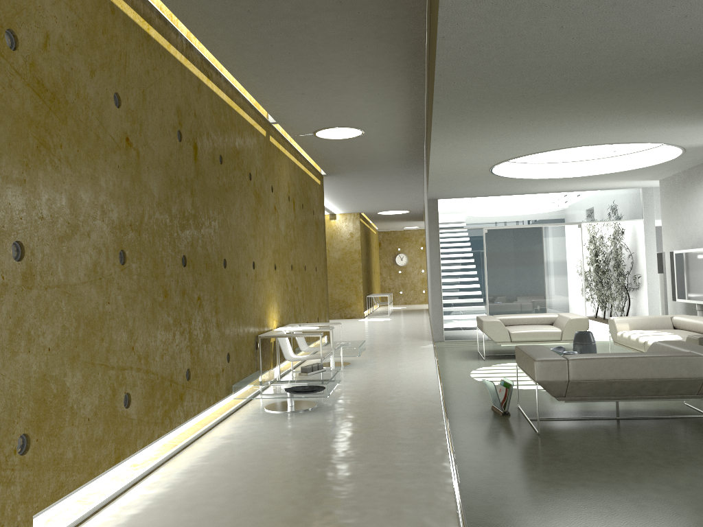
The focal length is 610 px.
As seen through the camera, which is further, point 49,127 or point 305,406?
point 305,406

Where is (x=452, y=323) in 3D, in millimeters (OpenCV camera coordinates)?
(1914, 1135, 11506)

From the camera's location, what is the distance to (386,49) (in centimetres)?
548

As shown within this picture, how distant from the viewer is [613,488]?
11.3ft

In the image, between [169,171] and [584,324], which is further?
[584,324]

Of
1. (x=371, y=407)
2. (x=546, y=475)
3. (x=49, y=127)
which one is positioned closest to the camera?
(x=49, y=127)

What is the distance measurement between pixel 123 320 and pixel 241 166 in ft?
10.0

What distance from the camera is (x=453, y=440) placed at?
15.1ft

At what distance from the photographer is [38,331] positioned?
2.97 metres

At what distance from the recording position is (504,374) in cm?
748

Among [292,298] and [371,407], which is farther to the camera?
[292,298]

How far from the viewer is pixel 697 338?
5665mm

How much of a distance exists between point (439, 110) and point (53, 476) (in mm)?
4042

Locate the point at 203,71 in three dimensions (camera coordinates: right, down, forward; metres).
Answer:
(-1.33, -1.73, 5.47)

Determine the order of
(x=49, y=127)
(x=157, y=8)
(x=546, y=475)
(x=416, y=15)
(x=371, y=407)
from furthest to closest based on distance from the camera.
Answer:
(x=371, y=407)
(x=416, y=15)
(x=157, y=8)
(x=546, y=475)
(x=49, y=127)

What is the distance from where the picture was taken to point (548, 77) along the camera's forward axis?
15.0ft

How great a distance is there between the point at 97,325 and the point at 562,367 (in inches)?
130

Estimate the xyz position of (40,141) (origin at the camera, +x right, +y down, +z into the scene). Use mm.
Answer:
(-1561, -615, 3053)

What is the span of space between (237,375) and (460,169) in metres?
4.27

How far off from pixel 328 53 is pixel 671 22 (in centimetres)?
288

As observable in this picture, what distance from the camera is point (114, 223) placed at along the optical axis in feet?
12.4

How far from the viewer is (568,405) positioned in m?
5.63

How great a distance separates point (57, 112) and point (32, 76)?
0.23 metres
